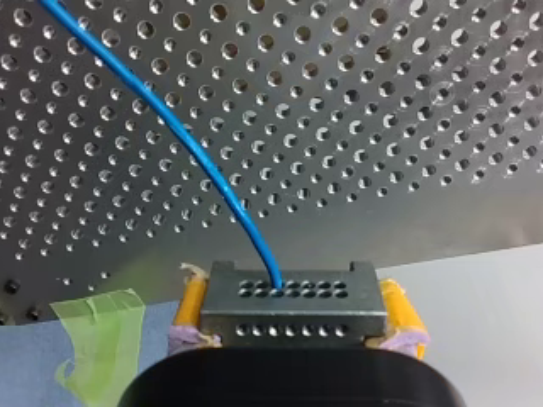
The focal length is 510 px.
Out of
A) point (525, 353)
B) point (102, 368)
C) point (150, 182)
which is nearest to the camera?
point (150, 182)

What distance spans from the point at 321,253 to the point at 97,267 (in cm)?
16.4

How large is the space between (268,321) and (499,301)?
32.7cm

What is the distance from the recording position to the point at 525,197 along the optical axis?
1.077 ft

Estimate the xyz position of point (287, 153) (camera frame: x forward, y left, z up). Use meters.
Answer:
(0.315, -0.010, 0.031)

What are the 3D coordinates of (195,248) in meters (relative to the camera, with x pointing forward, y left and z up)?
(0.363, 0.053, -0.032)

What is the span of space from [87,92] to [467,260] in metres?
0.27

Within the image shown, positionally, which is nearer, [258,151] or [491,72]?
[491,72]

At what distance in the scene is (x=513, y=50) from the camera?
27.3cm

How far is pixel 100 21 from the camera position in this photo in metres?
0.27

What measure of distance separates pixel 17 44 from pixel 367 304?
0.840 feet

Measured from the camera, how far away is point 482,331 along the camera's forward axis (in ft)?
1.34

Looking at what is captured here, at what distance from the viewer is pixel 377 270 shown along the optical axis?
0.37m

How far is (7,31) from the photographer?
0.912ft

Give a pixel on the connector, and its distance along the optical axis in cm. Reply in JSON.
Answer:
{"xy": [291, 294], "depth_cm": 11.7}

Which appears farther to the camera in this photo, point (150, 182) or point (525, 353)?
point (525, 353)

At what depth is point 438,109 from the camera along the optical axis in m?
0.29

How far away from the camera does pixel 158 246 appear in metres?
0.36
